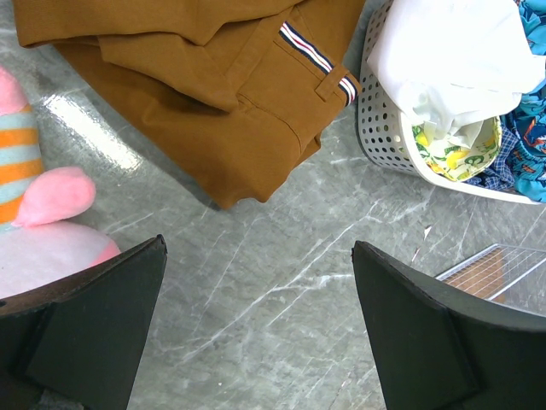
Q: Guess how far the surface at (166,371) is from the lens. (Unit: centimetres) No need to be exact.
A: 29 cm or so.
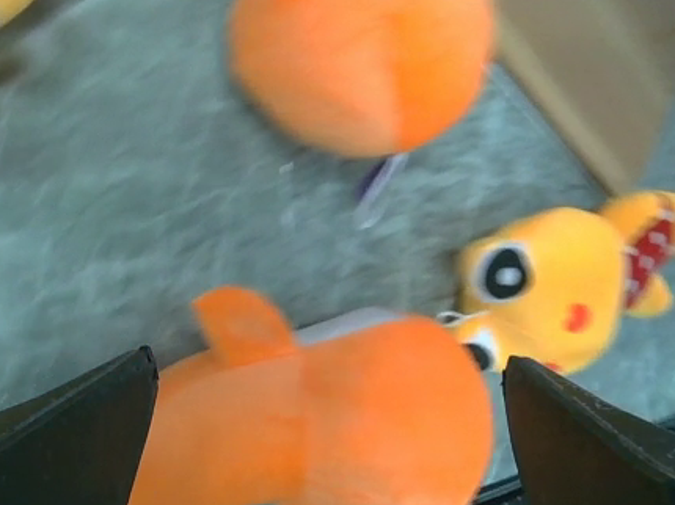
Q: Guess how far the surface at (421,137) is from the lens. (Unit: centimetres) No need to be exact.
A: 28 cm or so.
